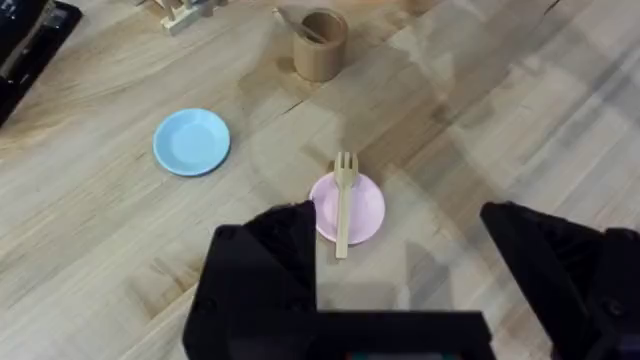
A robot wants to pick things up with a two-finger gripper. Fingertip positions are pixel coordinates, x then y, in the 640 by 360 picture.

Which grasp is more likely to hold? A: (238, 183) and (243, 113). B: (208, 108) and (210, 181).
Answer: B

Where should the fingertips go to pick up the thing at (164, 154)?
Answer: [[153, 163], [231, 127]]

